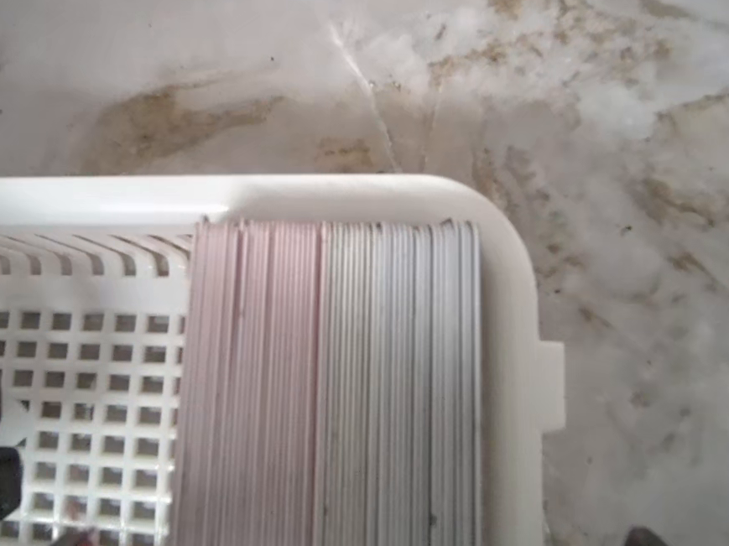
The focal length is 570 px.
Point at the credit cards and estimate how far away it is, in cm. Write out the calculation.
Position in the image: (320, 439)
Edge pixels: (175, 484), (481, 484)
Apparent size = 481 - 175 = 306 px
True size ≈ 4.8 cm
Depth = focal length × true size / apparent size = 570 × 4.8 / 306 = 8.9 cm
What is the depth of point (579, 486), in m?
0.13
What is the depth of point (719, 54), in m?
0.14
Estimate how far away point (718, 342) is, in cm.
13.1
